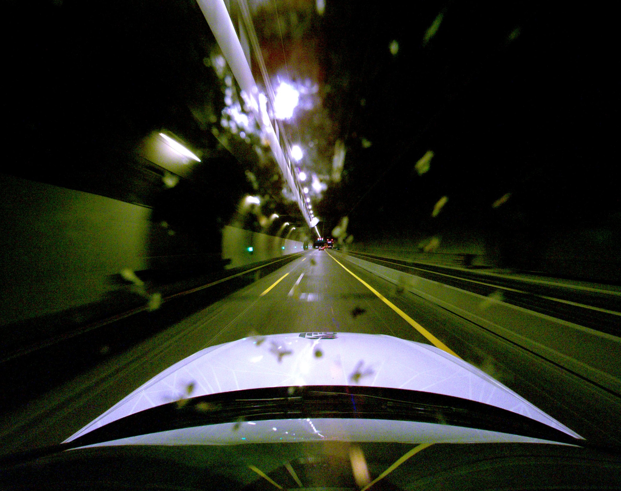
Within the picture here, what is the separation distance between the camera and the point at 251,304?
6.26 meters

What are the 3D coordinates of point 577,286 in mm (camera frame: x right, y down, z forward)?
(8910, 1426, 7874)

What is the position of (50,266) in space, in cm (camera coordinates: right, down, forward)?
(-636, 54, 560)

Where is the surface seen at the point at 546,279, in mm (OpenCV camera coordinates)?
(9257, 1395, 9274)

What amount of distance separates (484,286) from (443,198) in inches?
408

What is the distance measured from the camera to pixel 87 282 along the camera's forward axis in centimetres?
641

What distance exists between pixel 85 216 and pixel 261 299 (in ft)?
17.5

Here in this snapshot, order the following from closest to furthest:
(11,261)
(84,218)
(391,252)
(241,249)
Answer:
(11,261) → (84,218) → (241,249) → (391,252)

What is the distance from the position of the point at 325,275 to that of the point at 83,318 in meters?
9.38

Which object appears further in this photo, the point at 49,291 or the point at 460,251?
the point at 460,251

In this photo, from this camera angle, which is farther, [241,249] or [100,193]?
[241,249]

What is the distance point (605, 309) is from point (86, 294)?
12817 mm

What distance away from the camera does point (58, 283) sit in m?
5.70

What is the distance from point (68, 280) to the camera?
5.94 meters

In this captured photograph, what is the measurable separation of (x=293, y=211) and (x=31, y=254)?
19483 millimetres

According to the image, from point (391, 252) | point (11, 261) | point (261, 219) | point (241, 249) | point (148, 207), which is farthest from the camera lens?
point (391, 252)

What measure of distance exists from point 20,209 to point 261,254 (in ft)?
69.7

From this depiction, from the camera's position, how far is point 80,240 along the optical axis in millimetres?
6323

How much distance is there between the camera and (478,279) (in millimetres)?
10088

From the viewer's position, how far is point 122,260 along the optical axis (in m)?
7.67

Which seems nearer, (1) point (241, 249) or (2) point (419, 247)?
(1) point (241, 249)

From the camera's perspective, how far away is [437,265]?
1716 cm

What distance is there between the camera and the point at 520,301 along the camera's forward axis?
6056mm
